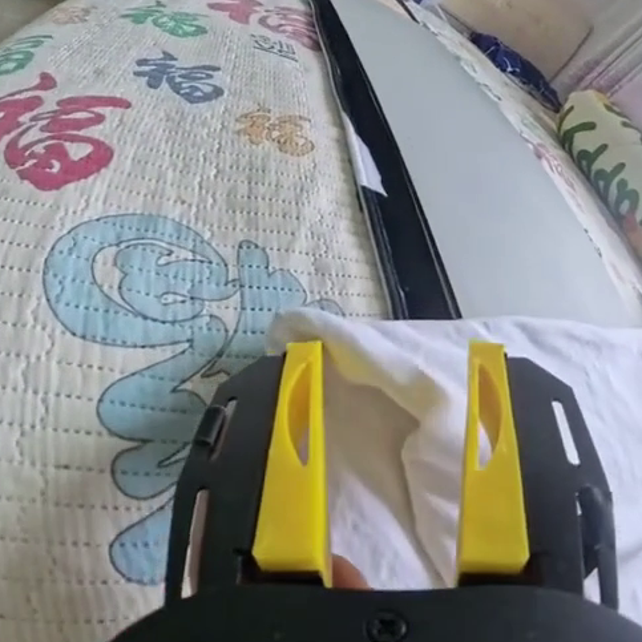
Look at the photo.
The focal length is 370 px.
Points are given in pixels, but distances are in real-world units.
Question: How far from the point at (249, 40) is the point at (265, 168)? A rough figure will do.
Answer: 49 cm

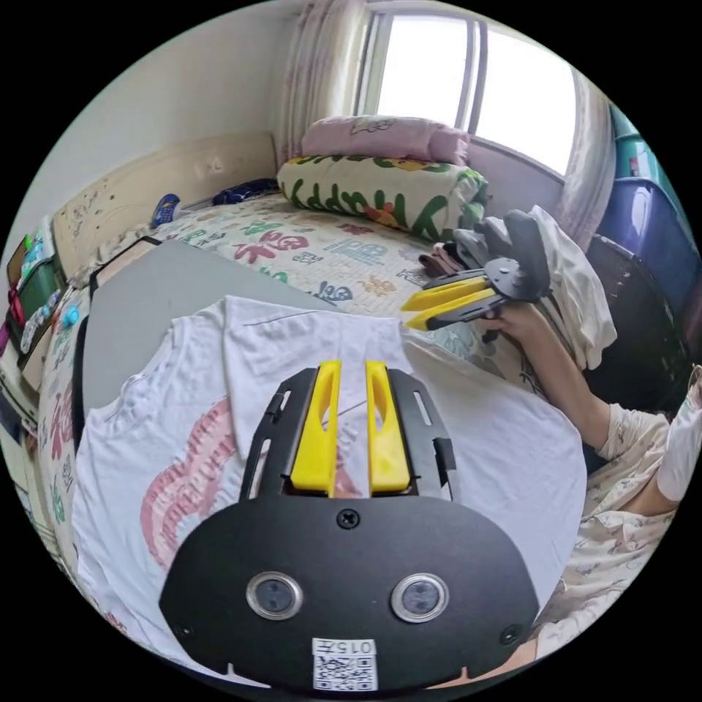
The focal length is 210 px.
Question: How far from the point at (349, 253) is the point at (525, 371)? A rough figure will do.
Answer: 94 cm

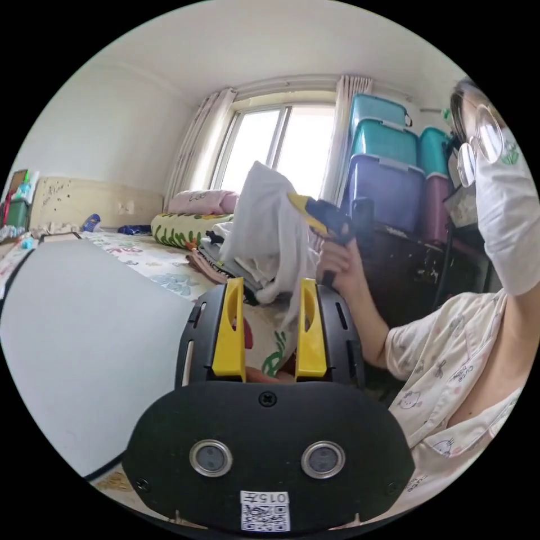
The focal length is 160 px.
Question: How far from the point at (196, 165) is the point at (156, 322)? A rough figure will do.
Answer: 410 cm

